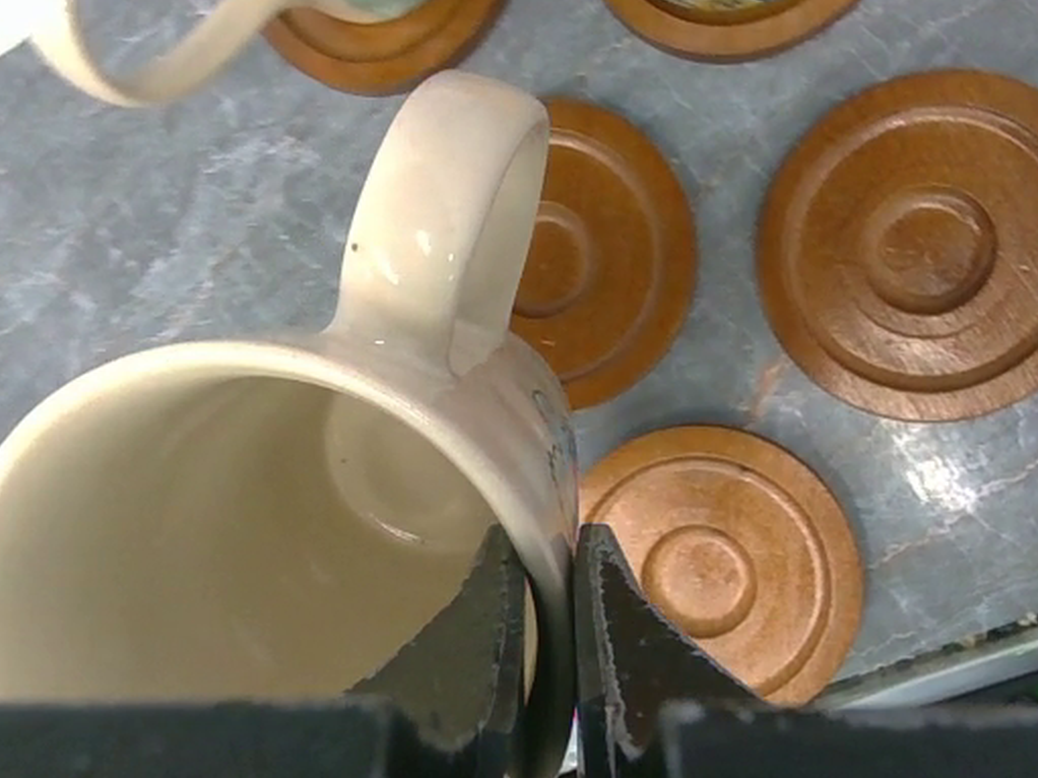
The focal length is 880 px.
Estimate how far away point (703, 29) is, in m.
0.28
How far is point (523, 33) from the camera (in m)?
0.31
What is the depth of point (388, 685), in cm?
8.2
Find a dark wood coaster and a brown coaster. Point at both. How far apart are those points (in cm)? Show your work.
Dark wood coaster: pixel (709, 35), depth ≈ 28.5 cm
Brown coaster: pixel (943, 218), depth ≈ 27.7 cm
Gap across the image ≈ 9.5 cm
Depth gap = 28.5 - 27.7 = 0.8 cm
Straight-line distance = √(gap across the image² + depth gap²) = √(9.5² + 0.8²) = 9.5 cm
